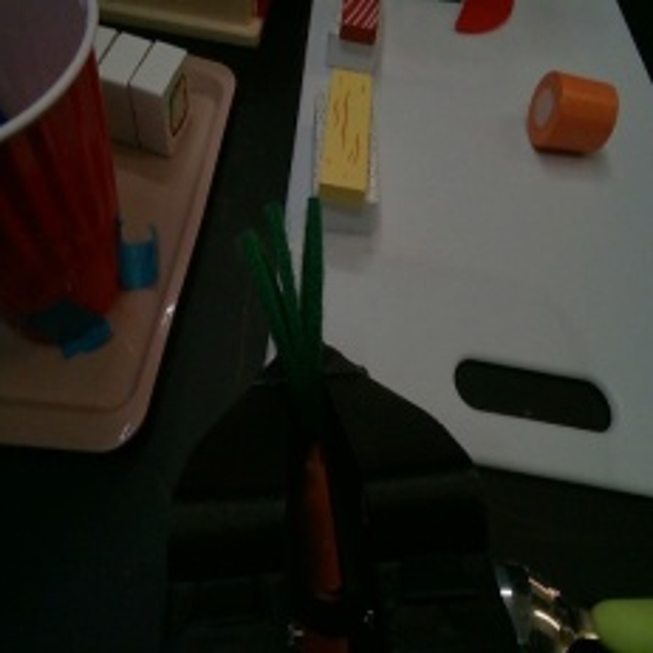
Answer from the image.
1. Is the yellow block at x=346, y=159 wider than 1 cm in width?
yes
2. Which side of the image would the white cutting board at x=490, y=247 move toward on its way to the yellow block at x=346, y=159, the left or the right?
left
